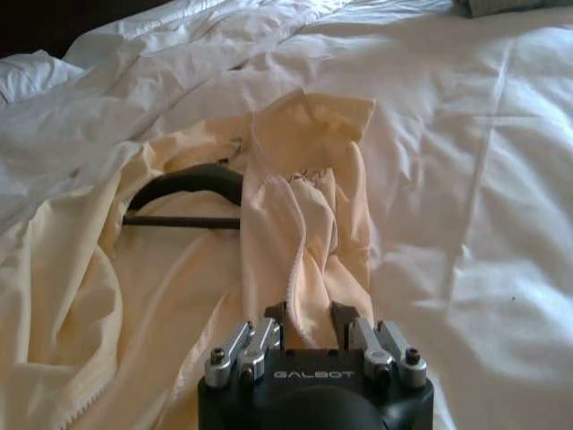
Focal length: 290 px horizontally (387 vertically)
how far away is the point at (276, 374) from the camera in this shot
Measure in inches. No need to be exact. Answer: 5
Which sits closer to the camera, the point at (307, 253) or the point at (313, 102), in this frame? Answer: point at (307, 253)
Q: distance between the point at (313, 102) and the point at (276, 374) (inches)? No need to be exact. Answer: 13
